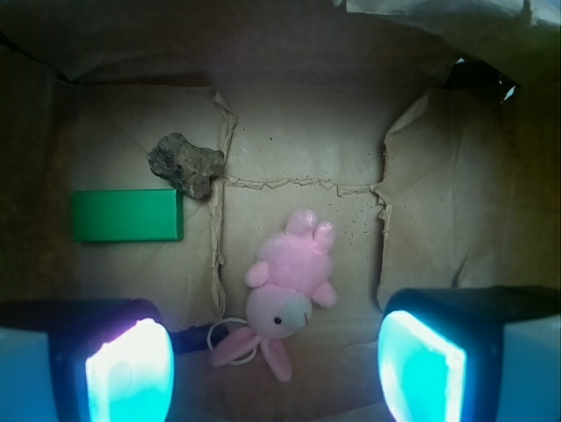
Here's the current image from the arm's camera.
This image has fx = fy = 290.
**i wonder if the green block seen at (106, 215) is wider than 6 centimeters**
no

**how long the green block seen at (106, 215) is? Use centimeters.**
6.5 centimeters

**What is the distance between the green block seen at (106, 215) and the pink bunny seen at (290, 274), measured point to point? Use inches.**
4.4 inches

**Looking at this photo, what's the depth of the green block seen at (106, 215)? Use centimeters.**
16.8 centimeters

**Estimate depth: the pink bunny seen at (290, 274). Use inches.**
6.4 inches

